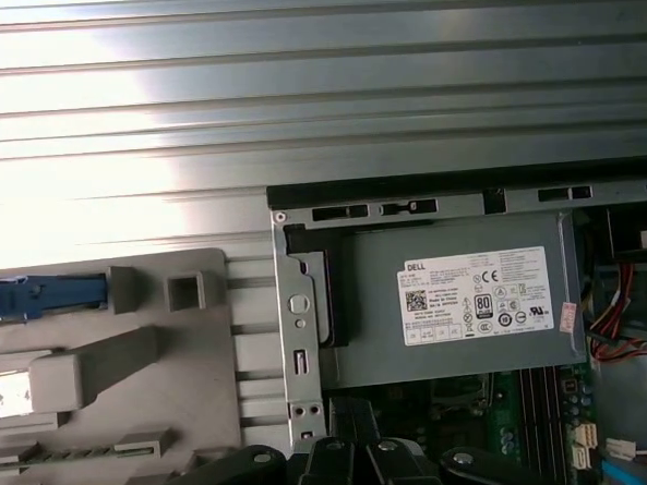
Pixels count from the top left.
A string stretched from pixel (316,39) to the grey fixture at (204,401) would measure 0.330 m.
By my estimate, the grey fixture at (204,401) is 0.359 m from the camera.
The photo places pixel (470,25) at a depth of 0.392 m.
